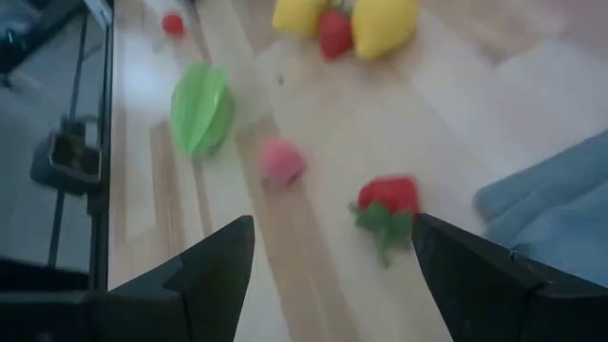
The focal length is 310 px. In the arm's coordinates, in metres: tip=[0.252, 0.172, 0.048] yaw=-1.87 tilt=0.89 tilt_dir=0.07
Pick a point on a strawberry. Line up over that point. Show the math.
Strawberry: pixel (385, 208)
Going straight down, the gripper lands at: (378, 259)
Gap right in the image ≈ 0.011 m
Gap up in the image ≈ 0.019 m
Image right, in the arm's axes = (cos(yaw), sin(yaw)) = (cos(-1.87), sin(-1.87)) = (-0.295, -0.956)
Image up, in the arm's axes = (-sin(yaw), cos(yaw)) = (0.956, -0.295)
Move = gap right · image right + gap up · image up = 0.011 · (-0.295, -0.956) + 0.019 · (0.956, -0.295) = (0.015, -0.016) m
Goal = tip + move = (0.252, 0.172) + (0.015, -0.016) = (0.267, 0.156) m
Length of the move = √(0.015² + (-0.016)²) = 0.022 m
Lined up before moving (within 0.02 m)? 0.022 ≥ 0.02, so no
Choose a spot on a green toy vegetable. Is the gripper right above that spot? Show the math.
Green toy vegetable: pixel (201, 100)
Going straight down, the gripper lands at: (378, 259)
Gap right in the image ≈ -0.119 m
Gap up in the image ≈ 0.125 m
Image right, in the arm's axes = (cos(yaw), sin(yaw)) = (cos(-1.87), sin(-1.87)) = (-0.295, -0.956)
Image up, in the arm's axes = (-sin(yaw), cos(yaw)) = (0.956, -0.295)
Move = gap right · image right + gap up · image up = -0.119 · (-0.295, -0.956) + 0.125 · (0.956, -0.295) = (0.155, 0.077) m
Goal = tip + move = (0.252, 0.172) + (0.155, 0.077) = (0.407, 0.249) m
Length of the move = √(0.155² + 0.077²) = 0.173 m
Lined up (within 0.02 m)? 0.173 ≥ 0.02, so no
